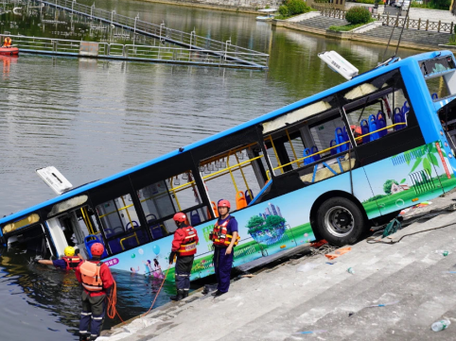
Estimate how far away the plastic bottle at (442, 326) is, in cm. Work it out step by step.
Edge pixels: (430, 329), (450, 322)
Real span ≈ 26.1 cm
Span in pixels = √((450 − 430)² + (329 − 322)²) = 21 px
Focal length ≈ 730 px
Distance from the camera = focal length × real span / span in pixels = 730 × 26.1 / 21 = 907.3 cm
